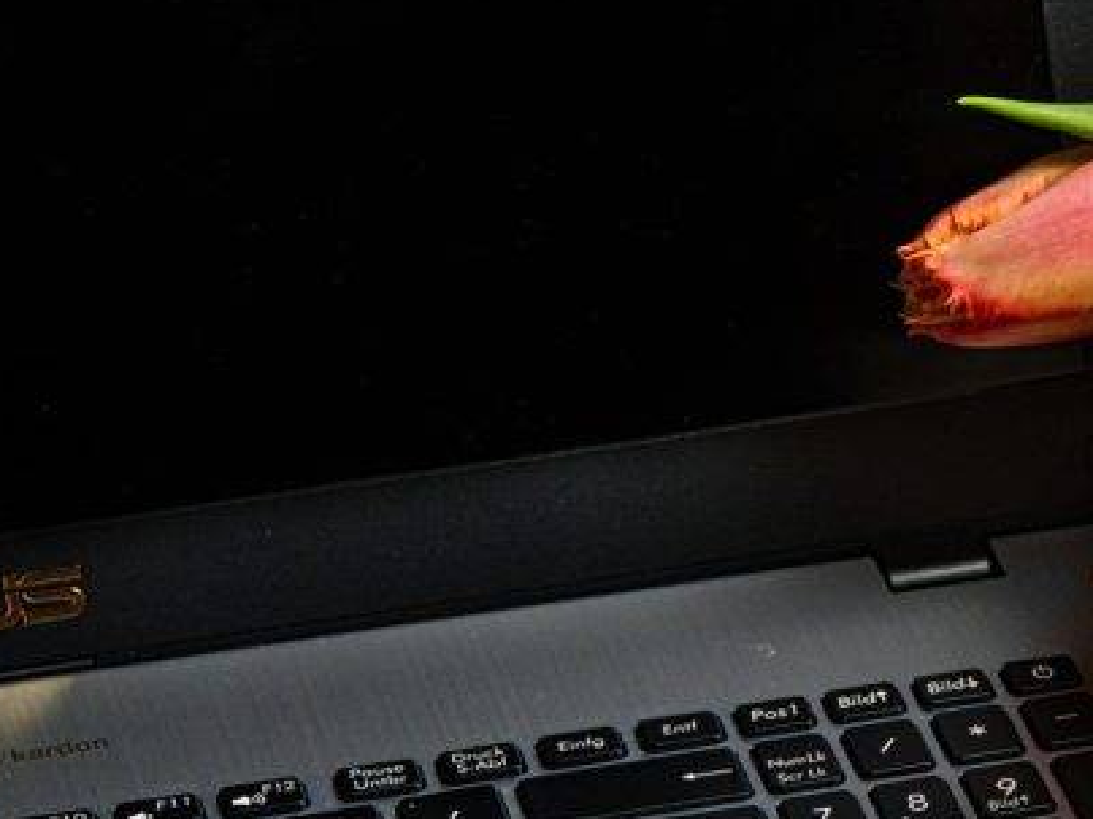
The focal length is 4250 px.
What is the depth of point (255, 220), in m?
0.71
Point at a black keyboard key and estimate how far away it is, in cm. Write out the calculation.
Location: (634, 787)
Edge pixels: (520, 806), (748, 771)
Apparent size = √((748 - 520)² + (806 - 771)²) = 231 px
Actual size ≈ 3.8 cm
Depth = focal length × actual size / apparent size = 4250 × 3.8 / 231 = 69.9 cm
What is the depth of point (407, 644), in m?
0.74
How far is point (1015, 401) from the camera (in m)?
0.75
